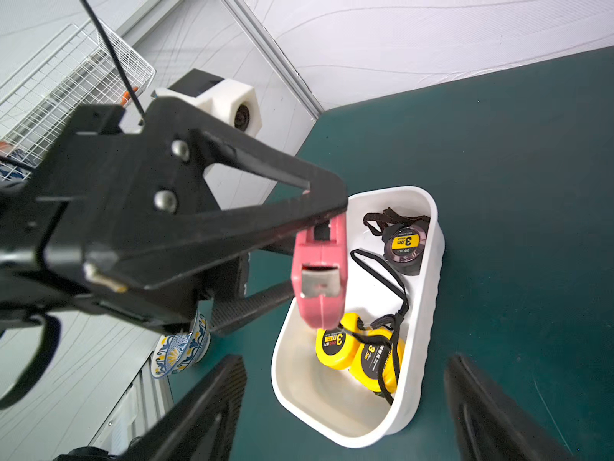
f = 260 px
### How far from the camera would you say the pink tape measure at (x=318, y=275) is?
around 9.5 centimetres

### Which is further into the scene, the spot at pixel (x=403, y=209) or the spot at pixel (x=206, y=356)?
the spot at pixel (x=206, y=356)

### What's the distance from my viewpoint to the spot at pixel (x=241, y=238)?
around 8.5 centimetres

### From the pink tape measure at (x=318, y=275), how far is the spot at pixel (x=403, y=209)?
around 26.2 centimetres

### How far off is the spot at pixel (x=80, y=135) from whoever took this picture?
around 10.4 centimetres

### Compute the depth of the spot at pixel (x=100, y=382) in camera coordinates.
around 61.2 centimetres

